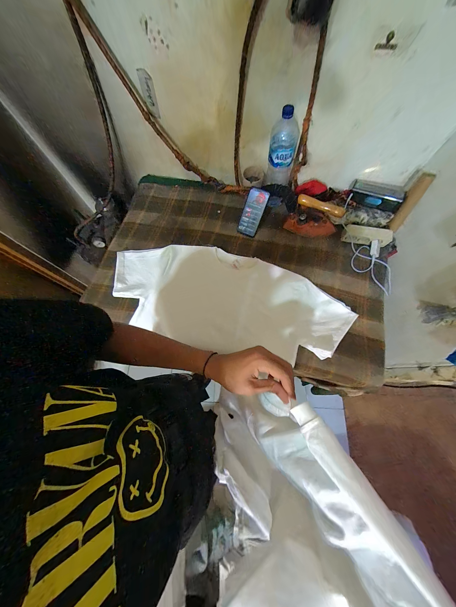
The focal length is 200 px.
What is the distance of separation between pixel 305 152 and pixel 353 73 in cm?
19.9

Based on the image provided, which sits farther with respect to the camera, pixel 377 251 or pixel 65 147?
pixel 65 147

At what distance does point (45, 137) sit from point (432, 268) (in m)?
1.679

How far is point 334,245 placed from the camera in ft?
2.515

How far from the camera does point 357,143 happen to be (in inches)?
25.01

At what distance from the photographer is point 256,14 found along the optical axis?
422 millimetres

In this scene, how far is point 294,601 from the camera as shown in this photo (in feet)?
0.548

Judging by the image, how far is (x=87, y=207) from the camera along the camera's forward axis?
128.3 centimetres

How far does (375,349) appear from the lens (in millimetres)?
636

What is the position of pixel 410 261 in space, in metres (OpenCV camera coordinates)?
(0.635, -0.145, 0.698)

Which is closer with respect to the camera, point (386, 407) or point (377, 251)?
point (377, 251)

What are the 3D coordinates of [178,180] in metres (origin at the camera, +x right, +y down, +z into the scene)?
(-0.223, -0.554, 0.905)

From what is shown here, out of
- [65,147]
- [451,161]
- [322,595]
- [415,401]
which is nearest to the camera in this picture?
[322,595]

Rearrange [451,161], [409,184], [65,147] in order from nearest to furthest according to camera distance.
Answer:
[451,161] → [409,184] → [65,147]

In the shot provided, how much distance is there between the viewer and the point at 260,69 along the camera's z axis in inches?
19.75

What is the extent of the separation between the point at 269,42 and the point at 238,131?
218 mm

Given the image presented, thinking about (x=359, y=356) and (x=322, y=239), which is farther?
(x=322, y=239)

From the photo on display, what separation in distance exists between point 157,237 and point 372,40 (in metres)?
0.788

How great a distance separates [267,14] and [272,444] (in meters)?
0.820

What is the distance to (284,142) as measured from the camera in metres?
0.642

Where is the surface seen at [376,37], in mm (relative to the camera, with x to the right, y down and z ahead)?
(328, -588, 443)

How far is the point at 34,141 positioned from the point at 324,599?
5.320 feet

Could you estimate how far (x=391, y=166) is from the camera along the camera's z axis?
685 mm
